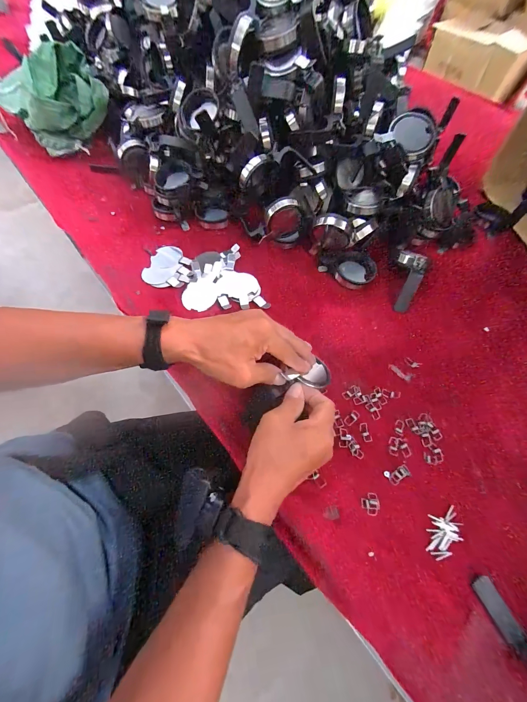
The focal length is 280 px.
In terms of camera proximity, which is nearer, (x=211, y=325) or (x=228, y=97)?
(x=211, y=325)

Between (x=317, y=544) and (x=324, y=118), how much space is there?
1.977 ft

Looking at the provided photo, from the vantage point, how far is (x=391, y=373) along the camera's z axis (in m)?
0.406

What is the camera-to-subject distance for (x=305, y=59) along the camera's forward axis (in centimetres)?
39.0

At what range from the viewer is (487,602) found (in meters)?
0.286

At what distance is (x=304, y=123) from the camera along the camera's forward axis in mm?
453

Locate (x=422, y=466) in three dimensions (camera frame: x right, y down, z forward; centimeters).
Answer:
(19.8, 14.3, 35.0)

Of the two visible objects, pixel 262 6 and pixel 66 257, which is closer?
pixel 262 6

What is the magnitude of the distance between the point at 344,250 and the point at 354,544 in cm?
42.2

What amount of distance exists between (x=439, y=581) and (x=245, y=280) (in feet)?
1.461

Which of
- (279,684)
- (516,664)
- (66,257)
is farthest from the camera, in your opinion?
(66,257)

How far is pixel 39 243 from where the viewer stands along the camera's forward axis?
1.421 m

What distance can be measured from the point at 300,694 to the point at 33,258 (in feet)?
6.537

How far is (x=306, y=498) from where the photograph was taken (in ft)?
1.087

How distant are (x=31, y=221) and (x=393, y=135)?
1.727m

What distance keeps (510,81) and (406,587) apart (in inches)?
112.37

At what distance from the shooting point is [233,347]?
28.5 centimetres

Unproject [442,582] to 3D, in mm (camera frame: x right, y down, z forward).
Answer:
(188, 243, 295)

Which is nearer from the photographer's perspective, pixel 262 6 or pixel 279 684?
pixel 262 6

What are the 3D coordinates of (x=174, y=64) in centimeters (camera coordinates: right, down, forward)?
(-17.4, -56.2, 55.1)

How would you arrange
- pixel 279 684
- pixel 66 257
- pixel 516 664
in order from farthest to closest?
pixel 66 257 > pixel 279 684 > pixel 516 664

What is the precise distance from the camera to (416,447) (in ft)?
1.176

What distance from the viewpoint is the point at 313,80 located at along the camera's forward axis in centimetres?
40.5
